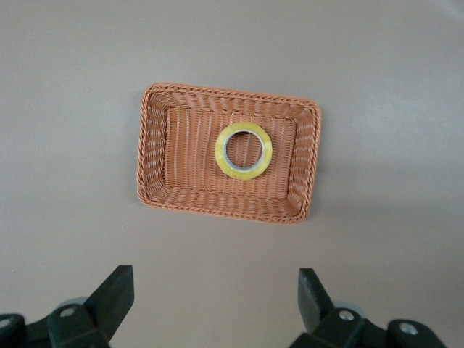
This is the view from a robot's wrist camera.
Input: Which would take more copies to span the length of a table: the tape or the brown wicker basket at pixel [184, 117]?
Output: The tape
Input: Which should you avoid if you want the smaller object, the tape or the brown wicker basket at pixel [184, 117]?
Output: The brown wicker basket
